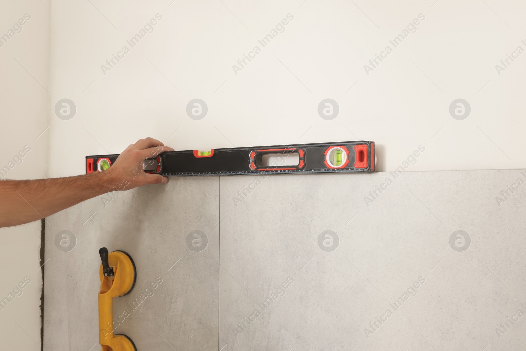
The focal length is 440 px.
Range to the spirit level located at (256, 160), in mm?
It's about 866 mm away.
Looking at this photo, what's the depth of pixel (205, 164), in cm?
It's roughly 90.7 cm from the lens.
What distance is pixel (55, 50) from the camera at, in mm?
About 1160 mm.
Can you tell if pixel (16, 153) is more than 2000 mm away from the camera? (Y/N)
N.
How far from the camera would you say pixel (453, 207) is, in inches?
Somewhere near 28.7 in.
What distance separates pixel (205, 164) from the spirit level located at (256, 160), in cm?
~11.2 cm
